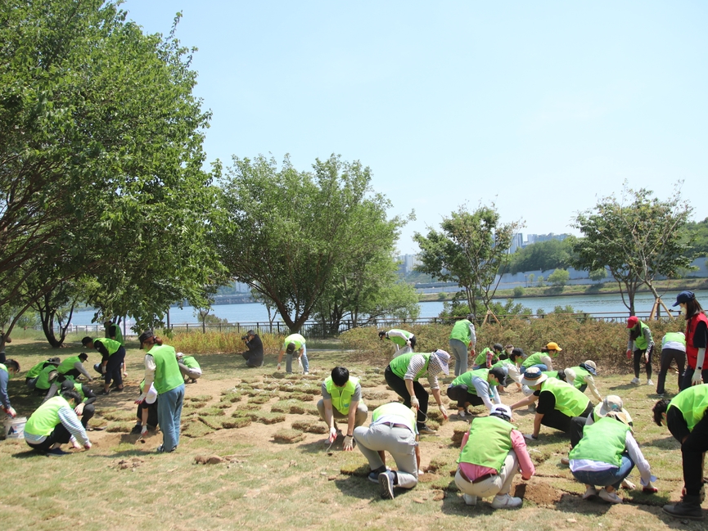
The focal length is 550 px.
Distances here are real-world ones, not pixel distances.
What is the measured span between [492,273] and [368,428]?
22914 mm

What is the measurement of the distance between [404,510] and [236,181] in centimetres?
2012

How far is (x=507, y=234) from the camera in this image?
1078 inches

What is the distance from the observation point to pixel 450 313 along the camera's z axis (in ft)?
96.0

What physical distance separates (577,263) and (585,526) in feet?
84.2

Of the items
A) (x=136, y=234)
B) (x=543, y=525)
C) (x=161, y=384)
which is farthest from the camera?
(x=136, y=234)

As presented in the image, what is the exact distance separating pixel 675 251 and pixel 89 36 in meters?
24.5

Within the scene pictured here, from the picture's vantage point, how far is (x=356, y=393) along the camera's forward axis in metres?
7.43

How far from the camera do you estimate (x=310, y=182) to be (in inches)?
955

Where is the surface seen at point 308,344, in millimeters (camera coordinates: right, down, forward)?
(-2117, 3621, 25481)

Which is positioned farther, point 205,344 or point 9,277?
point 205,344

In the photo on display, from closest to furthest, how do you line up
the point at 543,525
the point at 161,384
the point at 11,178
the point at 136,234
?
1. the point at 543,525
2. the point at 161,384
3. the point at 136,234
4. the point at 11,178

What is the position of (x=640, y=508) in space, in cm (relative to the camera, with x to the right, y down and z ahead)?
(262, 222, 511)

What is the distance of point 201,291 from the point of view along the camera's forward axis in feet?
61.6

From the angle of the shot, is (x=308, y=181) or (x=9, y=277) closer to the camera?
(x=9, y=277)

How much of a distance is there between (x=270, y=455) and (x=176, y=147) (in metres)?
8.13

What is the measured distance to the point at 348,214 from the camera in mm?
23298

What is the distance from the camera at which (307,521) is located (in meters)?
5.14

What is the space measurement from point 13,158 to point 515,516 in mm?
12053

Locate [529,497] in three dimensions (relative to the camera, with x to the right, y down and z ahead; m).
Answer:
(1.71, 2.25, 5.40)

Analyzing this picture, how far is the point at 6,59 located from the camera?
401 inches

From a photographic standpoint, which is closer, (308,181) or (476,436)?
(476,436)

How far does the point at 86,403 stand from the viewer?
28.3 feet
